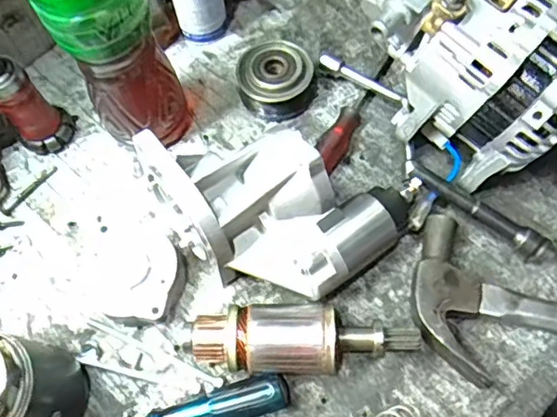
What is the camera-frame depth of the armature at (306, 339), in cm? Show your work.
Edges: (190, 341), (422, 341)
Actual size parallel to the image plane ~ 17.8 cm
Size in pixels = 422 - 190 = 232 px
Focal length ~ 550 px
Distance = focal length * actual size / size in pixels = 550 * 17.8 / 232 = 42.2 cm
